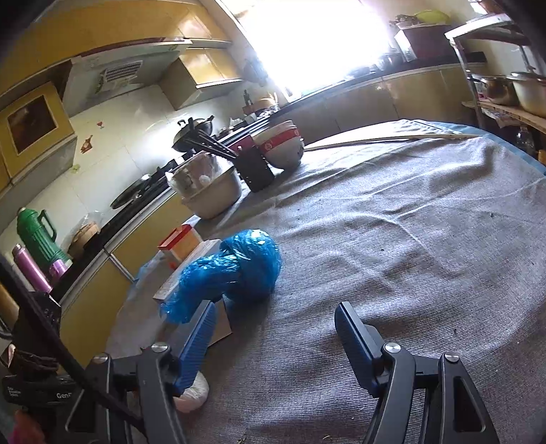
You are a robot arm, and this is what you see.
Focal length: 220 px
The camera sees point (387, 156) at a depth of 0.332 m.
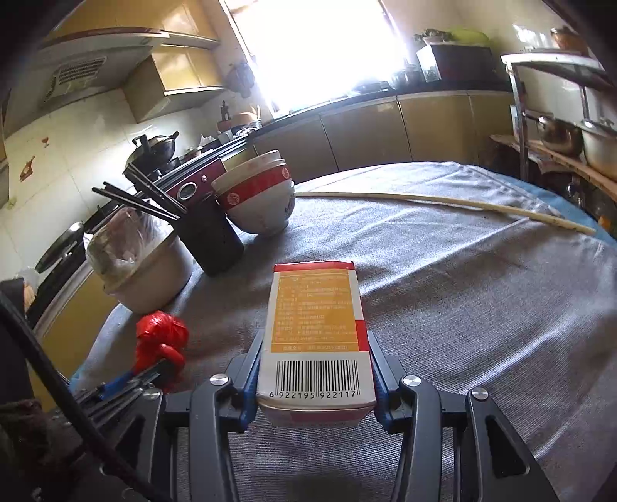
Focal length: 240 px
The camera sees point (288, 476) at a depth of 0.104 m.
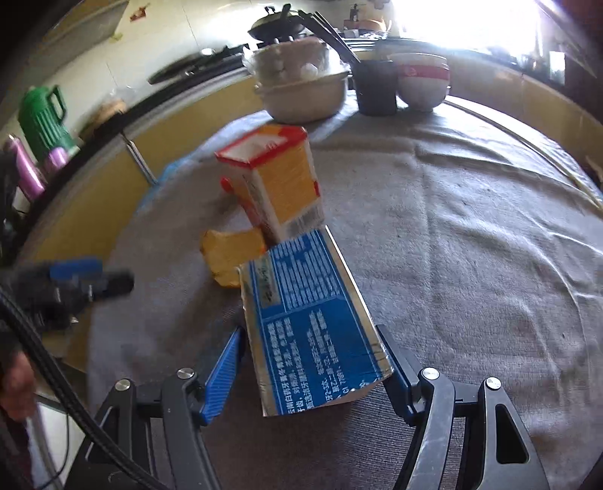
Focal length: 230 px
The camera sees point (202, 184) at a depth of 0.286 m.
